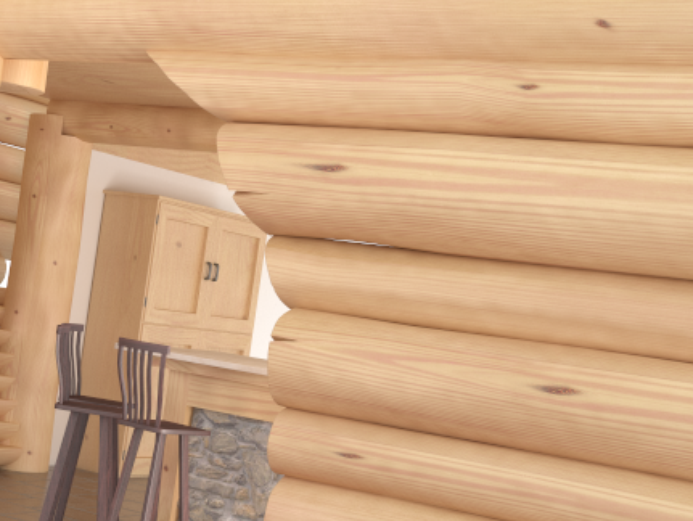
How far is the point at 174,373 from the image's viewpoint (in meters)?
8.67

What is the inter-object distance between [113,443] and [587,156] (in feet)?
14.4

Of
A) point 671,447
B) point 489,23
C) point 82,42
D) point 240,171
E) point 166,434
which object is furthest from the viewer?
point 166,434

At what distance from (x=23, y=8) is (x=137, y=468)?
18.5 feet

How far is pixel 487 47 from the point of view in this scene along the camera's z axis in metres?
6.15

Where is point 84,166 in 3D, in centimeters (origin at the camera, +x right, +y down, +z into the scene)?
(-214, -77, 1154)

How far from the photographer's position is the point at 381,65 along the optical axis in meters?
6.38

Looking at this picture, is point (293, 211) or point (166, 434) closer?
point (293, 211)

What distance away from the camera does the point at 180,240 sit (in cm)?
1231

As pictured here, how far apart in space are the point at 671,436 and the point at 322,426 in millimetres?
1528

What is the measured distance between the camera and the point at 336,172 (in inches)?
248

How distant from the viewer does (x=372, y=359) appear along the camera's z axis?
6.16 meters

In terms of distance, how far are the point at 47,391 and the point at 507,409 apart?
6.41 m

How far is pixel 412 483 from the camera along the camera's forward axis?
605 cm

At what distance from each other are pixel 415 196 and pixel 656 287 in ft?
3.42

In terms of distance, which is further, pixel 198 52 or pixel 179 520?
pixel 179 520

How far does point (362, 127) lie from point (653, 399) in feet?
5.97

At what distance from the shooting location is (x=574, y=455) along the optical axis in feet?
19.1

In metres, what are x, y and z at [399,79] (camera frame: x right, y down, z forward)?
(0.22, -0.79, 6.30)

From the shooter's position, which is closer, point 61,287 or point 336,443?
point 336,443

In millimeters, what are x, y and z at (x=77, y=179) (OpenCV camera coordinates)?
(-2189, -666, 11502)

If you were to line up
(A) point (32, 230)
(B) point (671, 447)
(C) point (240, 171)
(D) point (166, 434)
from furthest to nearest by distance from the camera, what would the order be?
(A) point (32, 230) > (D) point (166, 434) > (C) point (240, 171) > (B) point (671, 447)

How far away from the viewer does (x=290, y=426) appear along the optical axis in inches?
250
